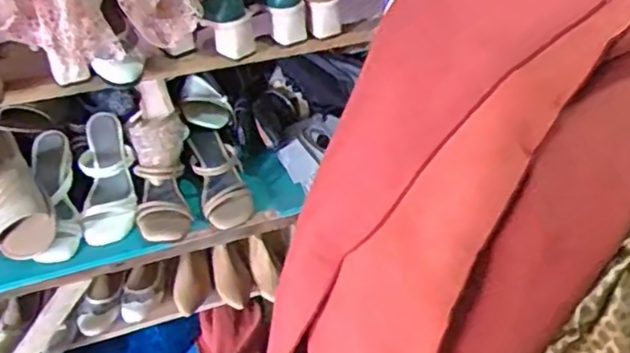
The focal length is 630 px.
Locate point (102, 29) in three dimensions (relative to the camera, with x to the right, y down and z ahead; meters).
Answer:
(-0.264, -0.183, 0.777)

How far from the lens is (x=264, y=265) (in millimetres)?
1411

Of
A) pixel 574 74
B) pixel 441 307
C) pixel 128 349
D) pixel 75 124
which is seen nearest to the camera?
pixel 574 74

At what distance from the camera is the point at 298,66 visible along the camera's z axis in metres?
1.125

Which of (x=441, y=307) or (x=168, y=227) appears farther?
(x=168, y=227)

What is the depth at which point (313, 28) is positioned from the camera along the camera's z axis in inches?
38.80

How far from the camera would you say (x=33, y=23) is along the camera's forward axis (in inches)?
31.25

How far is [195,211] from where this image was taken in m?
1.068

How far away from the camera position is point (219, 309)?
1.453 metres

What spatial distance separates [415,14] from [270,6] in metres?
0.245

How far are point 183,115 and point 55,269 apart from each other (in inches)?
12.69

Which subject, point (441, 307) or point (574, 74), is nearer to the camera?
point (574, 74)

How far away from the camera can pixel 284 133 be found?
45.06 inches

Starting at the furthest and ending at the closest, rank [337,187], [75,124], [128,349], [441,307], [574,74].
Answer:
[128,349] → [75,124] → [337,187] → [441,307] → [574,74]

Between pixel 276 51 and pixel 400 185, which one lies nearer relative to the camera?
pixel 400 185

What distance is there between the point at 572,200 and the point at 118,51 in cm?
58.9

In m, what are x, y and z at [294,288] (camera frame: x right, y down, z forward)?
(-0.037, 0.200, 1.116)

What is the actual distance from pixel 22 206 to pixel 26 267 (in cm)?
9.4

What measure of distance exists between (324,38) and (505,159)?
1.280ft

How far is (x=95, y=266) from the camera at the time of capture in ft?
3.209

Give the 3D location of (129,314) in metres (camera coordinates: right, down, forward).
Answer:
(-0.381, 0.285, 1.287)

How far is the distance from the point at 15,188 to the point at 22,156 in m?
0.078

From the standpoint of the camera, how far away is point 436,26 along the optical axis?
2.618 feet
